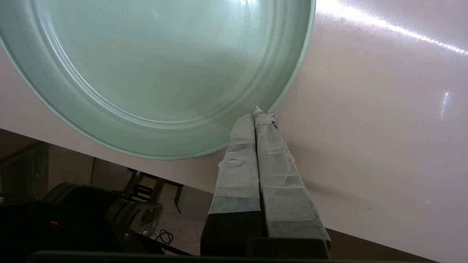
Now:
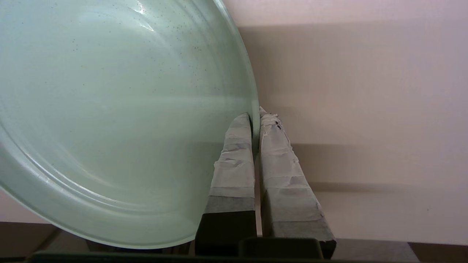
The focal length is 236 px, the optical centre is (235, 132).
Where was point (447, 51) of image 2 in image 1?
[420, 82]
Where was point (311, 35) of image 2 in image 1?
[334, 35]
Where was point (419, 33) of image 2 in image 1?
[407, 62]
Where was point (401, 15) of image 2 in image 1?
[399, 44]
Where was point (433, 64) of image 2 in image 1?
[408, 88]
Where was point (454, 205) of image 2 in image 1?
[390, 208]
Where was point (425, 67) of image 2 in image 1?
[403, 89]
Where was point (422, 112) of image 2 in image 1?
[391, 124]
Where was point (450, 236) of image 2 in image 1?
[379, 235]
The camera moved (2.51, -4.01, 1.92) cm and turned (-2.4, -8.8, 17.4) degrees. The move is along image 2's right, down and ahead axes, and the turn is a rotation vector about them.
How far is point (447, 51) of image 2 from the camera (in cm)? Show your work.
Match in image 1: (420, 82)
Lens distortion: small
Without the rotation = (420, 82) rotated by (2.4, 8.8, -17.4) degrees = (460, -4)
Disparity in y = -4 - 51 = -55 px
Pixels from centre = -4 - 132 = -136 px
Depth = (focal length × move down - pixels from centre × move ahead) / disparity = (236 × (-4.01) - (-136) × 1.92) / (-55) = (-946.36 - (-261.12)) / (-55) = -685.24 / (-55) = 12.5 cm
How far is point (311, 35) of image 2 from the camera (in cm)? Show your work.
Match in image 1: (334, 35)
Lens distortion: small
Without the rotation = (334, 35) rotated by (2.4, 8.8, -17.4) degrees = (342, -18)
Disparity in y = -18 - 35 = -53 px
Pixels from centre = -18 - 132 = -150 px
Depth = (focal length × move down - pixels from centre × move ahead) / disparity = (236 × (-4.01) - (-150) × 1.92) / (-53) = (-946.36 - (-288)) / (-53) = -658.36 / (-53) = 12.4 cm
